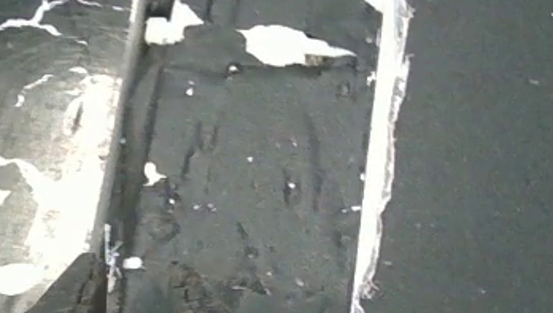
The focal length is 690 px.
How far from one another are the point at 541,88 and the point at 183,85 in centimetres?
9.7

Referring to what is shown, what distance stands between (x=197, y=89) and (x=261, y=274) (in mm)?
56

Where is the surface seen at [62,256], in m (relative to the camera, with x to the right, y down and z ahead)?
(-0.059, 0.027, 0.181)

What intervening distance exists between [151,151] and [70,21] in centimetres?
4.7

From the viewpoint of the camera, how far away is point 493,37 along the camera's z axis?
0.674ft

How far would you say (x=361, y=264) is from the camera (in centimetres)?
18.7

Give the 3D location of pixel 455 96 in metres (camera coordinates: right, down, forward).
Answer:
(0.047, -0.016, 0.200)

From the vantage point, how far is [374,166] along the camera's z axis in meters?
0.195

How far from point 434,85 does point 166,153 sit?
0.250 feet

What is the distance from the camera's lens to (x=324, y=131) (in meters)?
0.199

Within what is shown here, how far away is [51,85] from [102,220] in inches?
1.70

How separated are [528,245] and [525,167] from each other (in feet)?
0.068

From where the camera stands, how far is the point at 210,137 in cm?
19.6

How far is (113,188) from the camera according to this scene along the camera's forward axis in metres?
0.189

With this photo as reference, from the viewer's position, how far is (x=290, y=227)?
191 millimetres

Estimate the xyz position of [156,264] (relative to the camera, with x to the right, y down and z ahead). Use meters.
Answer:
(-0.033, 0.029, 0.185)

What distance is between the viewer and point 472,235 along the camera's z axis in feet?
0.626

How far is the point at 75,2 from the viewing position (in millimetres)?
201
